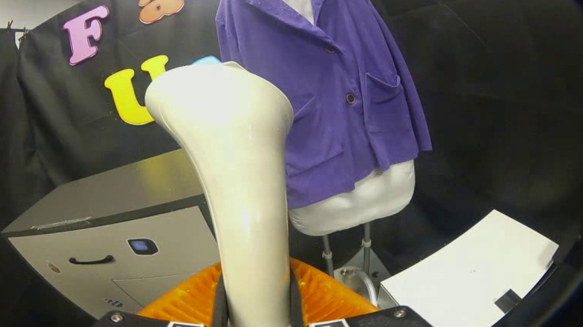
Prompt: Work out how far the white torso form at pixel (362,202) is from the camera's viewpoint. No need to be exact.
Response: 57 cm

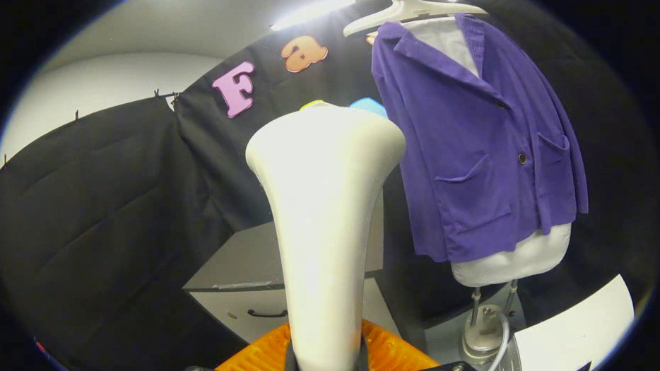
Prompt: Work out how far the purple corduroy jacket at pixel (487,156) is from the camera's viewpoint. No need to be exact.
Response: 38 cm

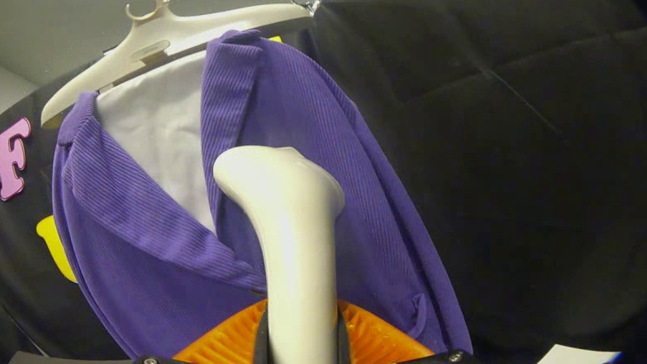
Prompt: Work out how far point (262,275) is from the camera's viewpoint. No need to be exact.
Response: 20 cm

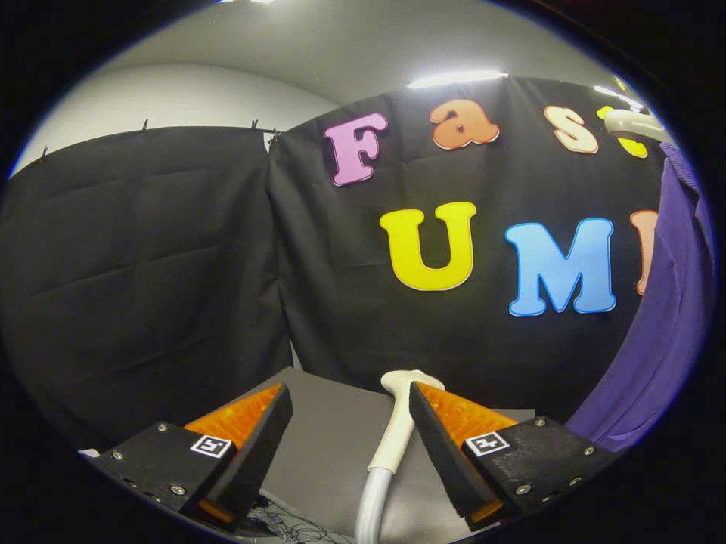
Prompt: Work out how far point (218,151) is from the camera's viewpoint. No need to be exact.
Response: 83 cm

